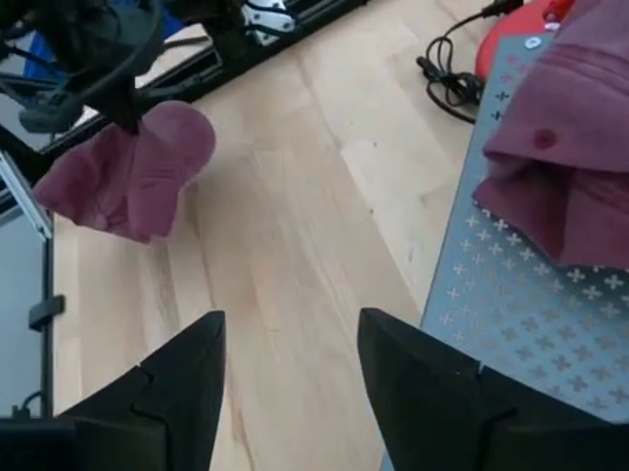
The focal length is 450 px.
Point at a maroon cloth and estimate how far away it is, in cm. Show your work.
Position in the image: (112, 183)
Endpoints: (92, 228), (160, 103)
Apparent size = √((160 - 92)² + (228 - 103)²) = 142 px
True size ≈ 16.6 cm
Depth = focal length × true size / apparent size = 450 × 16.6 / 142 = 52.6 cm
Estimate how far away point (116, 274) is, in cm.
58.1
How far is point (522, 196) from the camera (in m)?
0.245
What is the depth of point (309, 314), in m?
0.441
